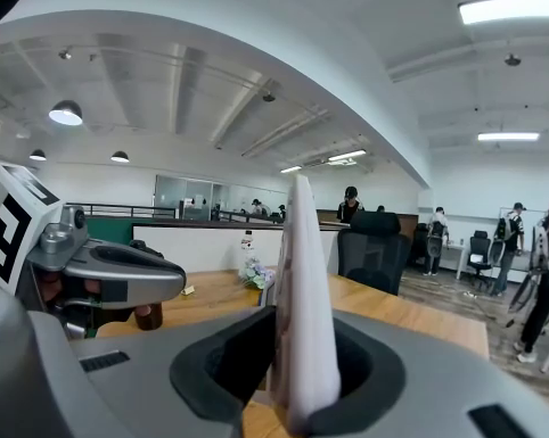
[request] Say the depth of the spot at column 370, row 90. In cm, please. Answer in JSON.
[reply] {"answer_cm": 156.8}
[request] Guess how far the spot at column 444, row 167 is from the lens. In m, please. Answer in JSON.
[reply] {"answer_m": 2.927}
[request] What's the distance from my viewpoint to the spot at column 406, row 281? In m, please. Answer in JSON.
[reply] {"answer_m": 2.582}
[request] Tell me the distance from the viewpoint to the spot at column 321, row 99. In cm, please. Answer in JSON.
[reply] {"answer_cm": 130.2}
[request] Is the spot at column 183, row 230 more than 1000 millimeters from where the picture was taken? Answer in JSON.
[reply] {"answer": false}
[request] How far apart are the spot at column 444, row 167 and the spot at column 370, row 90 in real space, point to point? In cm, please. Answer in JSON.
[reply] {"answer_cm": 328.9}
